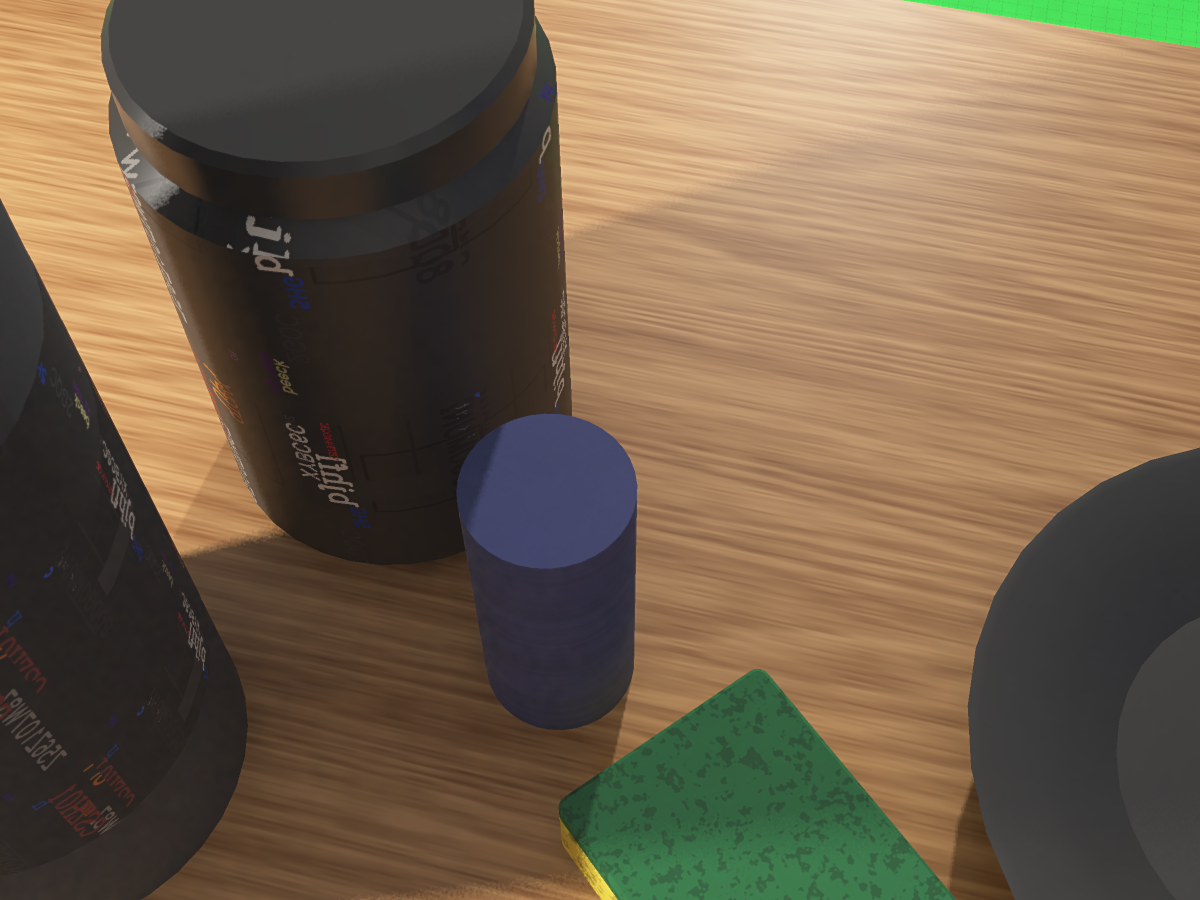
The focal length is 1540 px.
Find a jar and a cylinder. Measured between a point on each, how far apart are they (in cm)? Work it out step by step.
Jar: pixel (352, 241), depth ≈ 28.4 cm
Cylinder: pixel (552, 566), depth ≈ 29.9 cm
Offset in the image plane ≈ 7.1 cm
Depth offset = 29.9 - 28.4 = 1.5 cm
Total distance = sqrt(offset in the image plane^2 + depth offset^2) = sqrt(7.1^2 + 1.5^2) = 7.3 cm
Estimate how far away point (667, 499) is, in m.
0.40
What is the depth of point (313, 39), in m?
0.29
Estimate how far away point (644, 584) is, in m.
0.39
